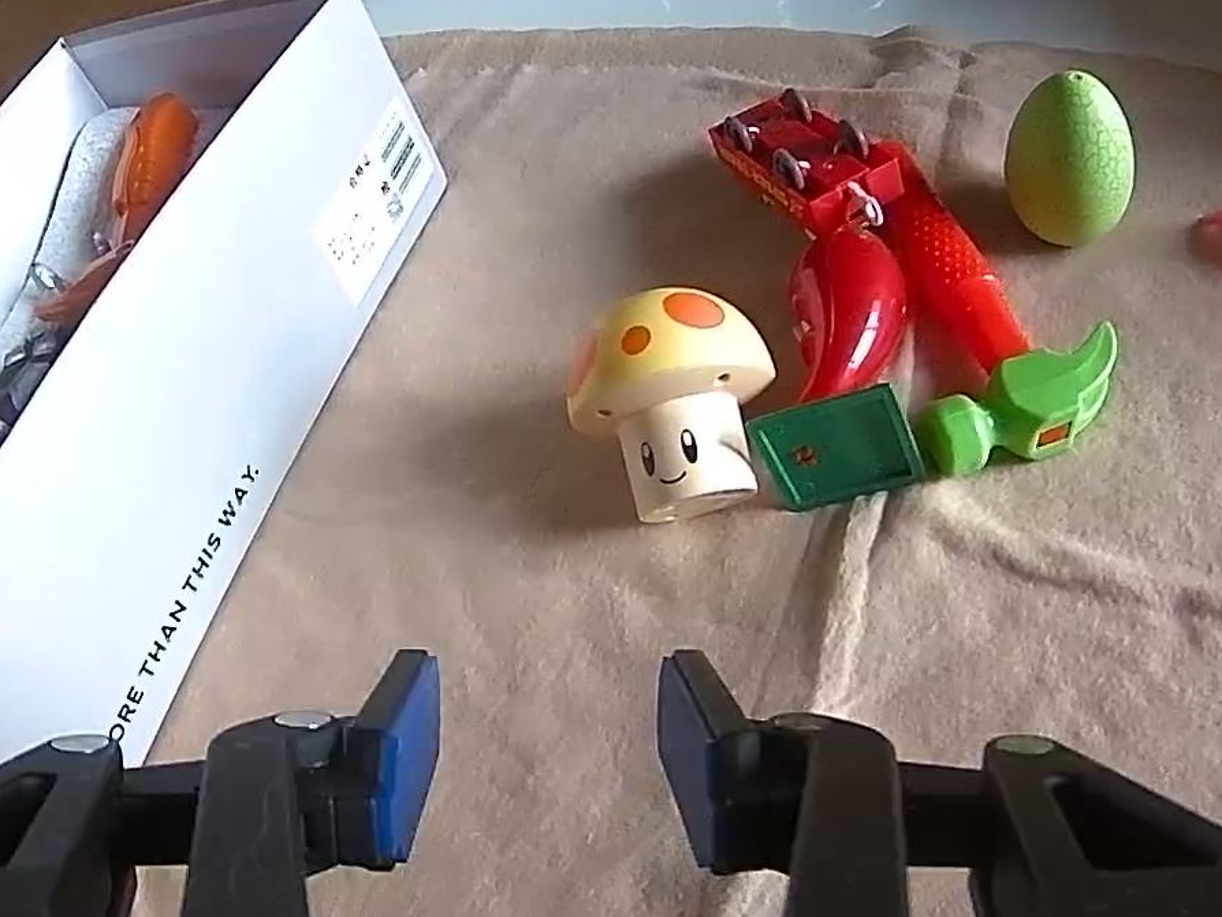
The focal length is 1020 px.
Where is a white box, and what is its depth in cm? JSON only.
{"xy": [71, 592], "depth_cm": 30.2}
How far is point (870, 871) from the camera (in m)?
0.068
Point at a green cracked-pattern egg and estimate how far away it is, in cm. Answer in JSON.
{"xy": [1066, 166], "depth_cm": 30.8}
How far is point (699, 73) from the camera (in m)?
0.467
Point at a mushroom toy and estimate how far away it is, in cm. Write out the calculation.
Pixel: (663, 369)
Edges: (650, 520), (684, 289)
Size in pixels = √((684 − 650)² + (520 − 289)²) = 233 px
Physical size ≈ 7.1 cm
Depth = focal length × physical size ÷ size in pixels = 1020 × 7.1 ÷ 233 = 31.1 cm
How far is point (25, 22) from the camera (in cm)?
183.7
